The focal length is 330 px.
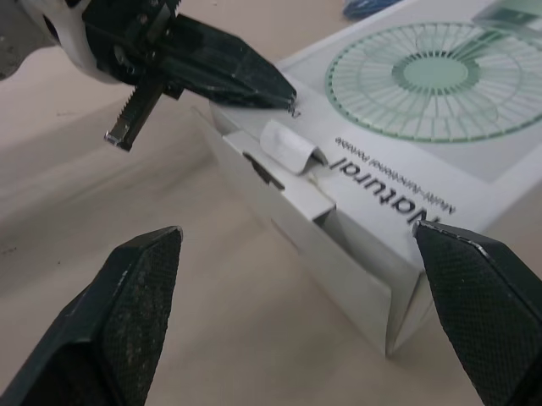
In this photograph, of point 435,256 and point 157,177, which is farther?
point 157,177

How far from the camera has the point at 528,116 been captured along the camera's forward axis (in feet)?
0.483

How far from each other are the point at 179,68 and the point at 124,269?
0.467 feet

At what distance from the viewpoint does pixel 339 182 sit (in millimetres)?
142

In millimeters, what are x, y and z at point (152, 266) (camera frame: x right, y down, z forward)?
(-28, 15, 77)

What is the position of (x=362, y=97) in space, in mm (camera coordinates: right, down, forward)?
(48, -56, 176)

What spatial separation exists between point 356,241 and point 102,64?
162 millimetres

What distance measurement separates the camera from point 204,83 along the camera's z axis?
0.180 m

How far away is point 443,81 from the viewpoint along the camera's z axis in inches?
6.75

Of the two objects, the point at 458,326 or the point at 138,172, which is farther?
the point at 138,172

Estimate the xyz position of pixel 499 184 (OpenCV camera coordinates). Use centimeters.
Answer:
(8.7, -0.7, 12.7)

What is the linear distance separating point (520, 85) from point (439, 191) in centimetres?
8.3

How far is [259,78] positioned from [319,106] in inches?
1.41

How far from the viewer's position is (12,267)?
251 mm

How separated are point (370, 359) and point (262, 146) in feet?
0.402

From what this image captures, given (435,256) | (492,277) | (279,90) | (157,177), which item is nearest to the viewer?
(492,277)

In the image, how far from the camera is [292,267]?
215 millimetres

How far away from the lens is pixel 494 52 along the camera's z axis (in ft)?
0.587

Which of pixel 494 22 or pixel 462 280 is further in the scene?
pixel 494 22

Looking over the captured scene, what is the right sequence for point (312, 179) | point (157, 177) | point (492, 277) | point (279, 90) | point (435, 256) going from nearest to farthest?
point (492, 277) < point (435, 256) < point (312, 179) < point (279, 90) < point (157, 177)

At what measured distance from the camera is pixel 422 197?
0.128m

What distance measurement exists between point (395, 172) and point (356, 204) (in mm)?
23

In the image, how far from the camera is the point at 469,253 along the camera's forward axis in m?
0.075
